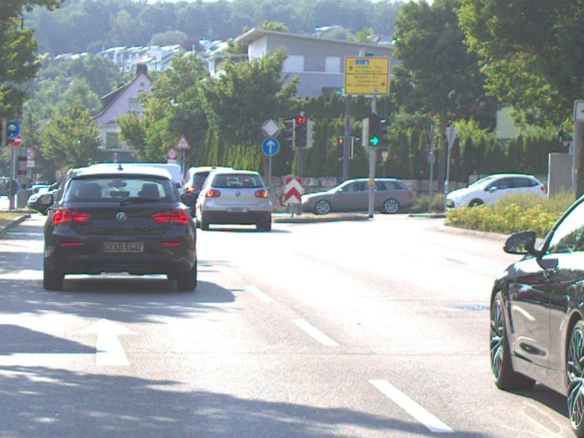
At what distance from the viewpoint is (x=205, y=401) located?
1480 cm

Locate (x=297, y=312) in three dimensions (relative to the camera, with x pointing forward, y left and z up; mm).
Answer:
(23528, -57, -933)

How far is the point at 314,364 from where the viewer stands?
1752 centimetres

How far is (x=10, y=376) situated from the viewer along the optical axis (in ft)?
52.9

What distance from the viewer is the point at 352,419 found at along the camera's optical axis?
1369 centimetres

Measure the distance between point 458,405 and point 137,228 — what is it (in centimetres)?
1166

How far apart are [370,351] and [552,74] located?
34.2 meters

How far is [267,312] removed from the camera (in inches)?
924

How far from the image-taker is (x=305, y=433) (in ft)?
42.4

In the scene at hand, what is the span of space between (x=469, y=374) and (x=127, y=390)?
277 cm

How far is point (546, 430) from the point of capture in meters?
13.4

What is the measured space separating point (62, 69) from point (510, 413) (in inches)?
2044

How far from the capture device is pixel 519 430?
13360mm

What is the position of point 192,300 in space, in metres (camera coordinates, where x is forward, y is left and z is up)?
(25.24, 1.07, -0.88)

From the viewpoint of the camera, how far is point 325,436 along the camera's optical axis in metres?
12.9

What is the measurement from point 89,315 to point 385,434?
32.1 ft

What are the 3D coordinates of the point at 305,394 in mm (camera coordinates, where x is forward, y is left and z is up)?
(15180, -88, -1132)
